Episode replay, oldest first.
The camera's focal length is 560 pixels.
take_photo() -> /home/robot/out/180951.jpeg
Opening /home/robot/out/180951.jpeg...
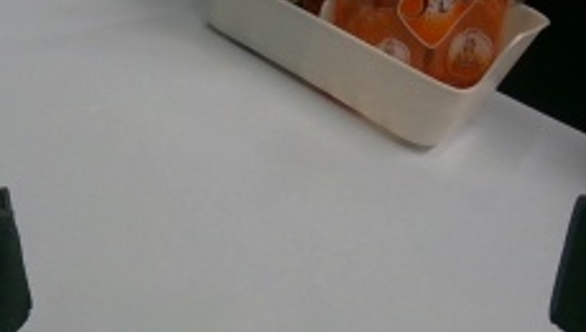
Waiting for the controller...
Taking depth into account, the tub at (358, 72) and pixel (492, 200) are 12.3 centimeters apart.
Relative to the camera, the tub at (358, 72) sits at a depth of 38.8 centimeters.
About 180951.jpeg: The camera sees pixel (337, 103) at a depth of 41.6 centimeters.
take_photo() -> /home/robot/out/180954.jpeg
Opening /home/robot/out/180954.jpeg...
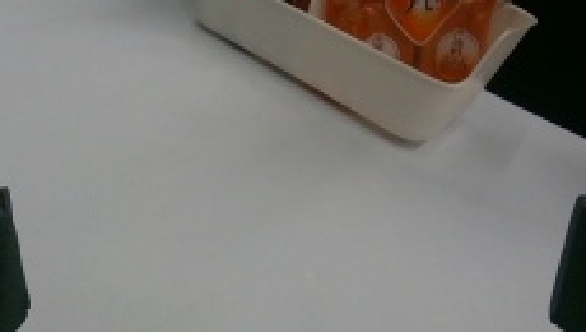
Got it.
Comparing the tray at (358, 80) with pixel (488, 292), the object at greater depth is the tray at (358, 80).
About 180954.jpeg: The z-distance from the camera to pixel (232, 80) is 39.0 centimeters.
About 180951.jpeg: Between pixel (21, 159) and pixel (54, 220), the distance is 4.4 centimeters.
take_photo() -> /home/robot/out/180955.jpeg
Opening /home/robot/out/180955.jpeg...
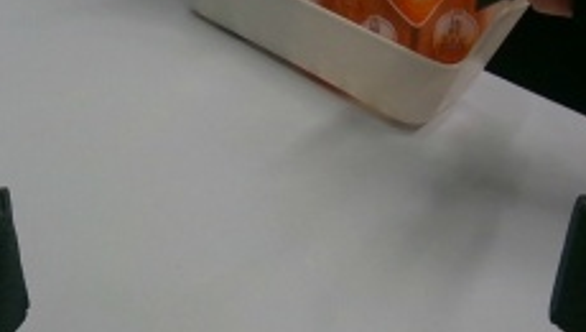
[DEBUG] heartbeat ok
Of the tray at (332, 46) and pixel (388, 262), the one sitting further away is the tray at (332, 46).
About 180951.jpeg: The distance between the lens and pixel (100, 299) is 20.2 centimeters.
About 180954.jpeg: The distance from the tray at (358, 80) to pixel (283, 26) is 6.6 centimeters.
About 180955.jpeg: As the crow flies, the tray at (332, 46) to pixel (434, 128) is 9.6 centimeters.
